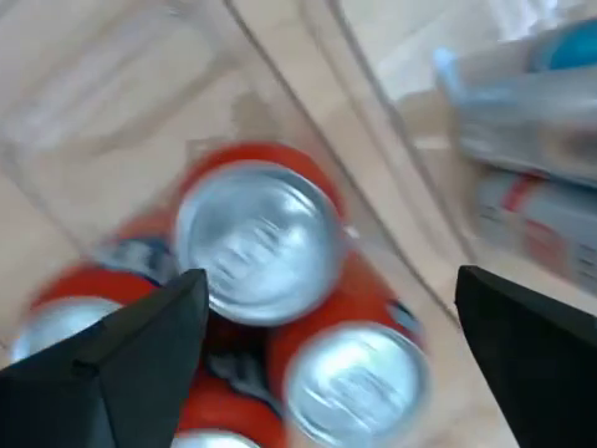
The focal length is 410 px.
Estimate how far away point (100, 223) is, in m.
0.25
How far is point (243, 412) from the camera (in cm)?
16.0
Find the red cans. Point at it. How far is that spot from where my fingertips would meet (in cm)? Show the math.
Where the fingertips would meet: pixel (332, 293), depth ~ 10.9 cm
Red cans: pixel (259, 243), depth ~ 14.4 cm
Ahead = object depth - fingertip depth = 14.4 - 10.9 = 3.5 cm
Right of the fingertips ~ -2.2 cm
Down from the fingertips ~ -1.2 cm
Straight-line distance = sqrt(ahead**2 + right**2 + down**2) = sqrt(3.5**2 + (-2.2)**2 + (-1.2)**2) = 4.3 cm
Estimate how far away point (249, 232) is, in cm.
14.2
